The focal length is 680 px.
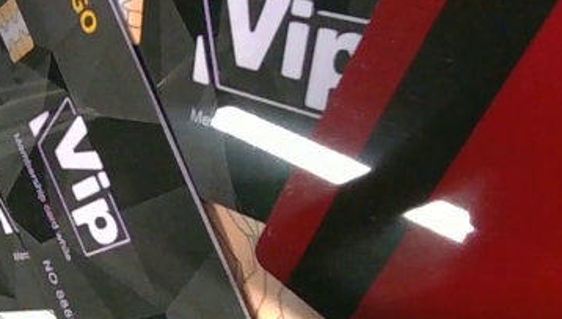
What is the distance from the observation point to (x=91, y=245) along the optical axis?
13.2 centimetres

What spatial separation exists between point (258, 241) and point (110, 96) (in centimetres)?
3.8

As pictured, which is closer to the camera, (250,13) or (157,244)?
(250,13)

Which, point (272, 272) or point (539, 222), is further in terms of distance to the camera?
point (272, 272)

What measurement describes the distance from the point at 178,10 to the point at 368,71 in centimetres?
3.3

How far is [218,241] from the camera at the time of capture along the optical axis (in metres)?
0.115

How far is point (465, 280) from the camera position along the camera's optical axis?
94 mm

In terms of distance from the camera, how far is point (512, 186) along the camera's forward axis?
8.8 centimetres

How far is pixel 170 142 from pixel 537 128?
0.056m

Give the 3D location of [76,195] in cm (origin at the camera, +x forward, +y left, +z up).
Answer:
(13.0, 4.1, -0.7)

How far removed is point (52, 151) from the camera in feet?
0.431

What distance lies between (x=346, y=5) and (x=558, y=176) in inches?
1.31

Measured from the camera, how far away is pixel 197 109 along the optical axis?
11.0cm

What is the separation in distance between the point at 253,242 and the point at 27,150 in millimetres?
57

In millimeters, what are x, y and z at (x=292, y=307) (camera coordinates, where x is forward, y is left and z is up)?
(111, -1, -24)

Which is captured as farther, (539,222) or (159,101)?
(159,101)

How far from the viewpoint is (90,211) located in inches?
5.11

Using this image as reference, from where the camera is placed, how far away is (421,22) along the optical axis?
0.089 metres

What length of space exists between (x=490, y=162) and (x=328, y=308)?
0.033m

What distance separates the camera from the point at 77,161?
5.04 inches

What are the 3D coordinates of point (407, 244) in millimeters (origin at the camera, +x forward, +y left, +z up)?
(97, -17, -12)
